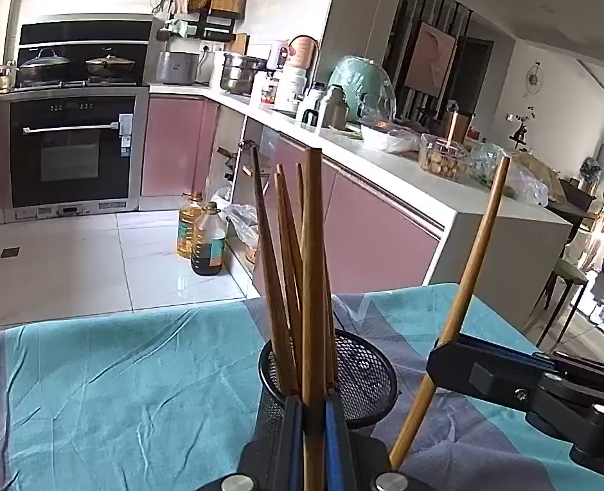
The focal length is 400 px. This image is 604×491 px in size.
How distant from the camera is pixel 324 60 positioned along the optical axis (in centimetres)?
163.1

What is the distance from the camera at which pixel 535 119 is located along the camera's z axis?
4.032 m

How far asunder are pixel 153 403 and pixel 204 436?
4.8cm

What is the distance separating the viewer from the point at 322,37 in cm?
157.6

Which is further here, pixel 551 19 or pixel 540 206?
pixel 551 19

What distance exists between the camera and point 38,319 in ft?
4.102

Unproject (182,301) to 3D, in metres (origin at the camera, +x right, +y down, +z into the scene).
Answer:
(-0.486, 0.217, 1.550)

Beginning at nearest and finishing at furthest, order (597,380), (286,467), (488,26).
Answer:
1. (286,467)
2. (597,380)
3. (488,26)

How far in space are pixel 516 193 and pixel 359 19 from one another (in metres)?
1.124

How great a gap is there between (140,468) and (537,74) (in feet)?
16.700

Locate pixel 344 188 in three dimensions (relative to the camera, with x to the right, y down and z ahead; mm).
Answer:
(104, -143, 978)

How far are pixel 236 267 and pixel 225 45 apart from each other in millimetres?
1617

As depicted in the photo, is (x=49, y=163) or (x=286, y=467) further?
(x=49, y=163)

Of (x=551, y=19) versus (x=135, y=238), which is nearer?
(x=135, y=238)

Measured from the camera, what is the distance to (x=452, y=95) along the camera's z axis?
3.669 meters

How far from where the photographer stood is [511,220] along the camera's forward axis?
0.772 m

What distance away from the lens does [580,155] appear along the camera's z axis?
4578 millimetres

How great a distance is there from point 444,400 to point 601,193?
591.1 centimetres

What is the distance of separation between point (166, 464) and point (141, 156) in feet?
6.992

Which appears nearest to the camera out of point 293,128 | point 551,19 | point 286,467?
point 286,467

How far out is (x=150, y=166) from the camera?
2.131m

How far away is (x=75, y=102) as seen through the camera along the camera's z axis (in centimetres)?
174.4

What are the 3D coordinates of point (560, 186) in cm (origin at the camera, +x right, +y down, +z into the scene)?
(148.3, -40.2, 192.8)
